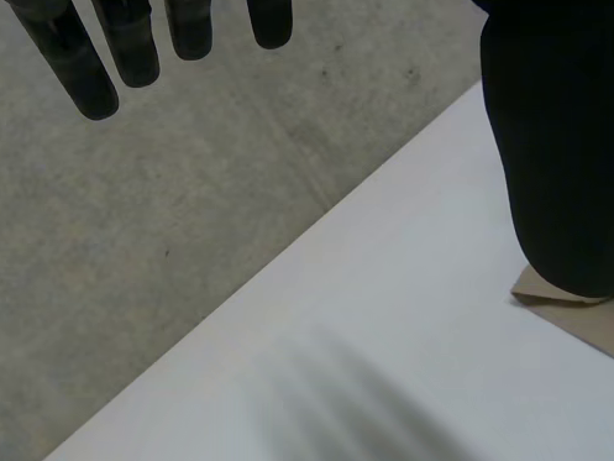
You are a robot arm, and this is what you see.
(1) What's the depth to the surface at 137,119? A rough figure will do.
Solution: The camera is separated from the surface at 137,119 by 55 centimetres.
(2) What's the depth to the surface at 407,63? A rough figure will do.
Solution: The camera is separated from the surface at 407,63 by 69 centimetres.
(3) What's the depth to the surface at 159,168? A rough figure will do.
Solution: The camera is separated from the surface at 159,168 by 57 centimetres.
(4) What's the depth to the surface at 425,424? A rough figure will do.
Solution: The camera is separated from the surface at 425,424 by 29 centimetres.
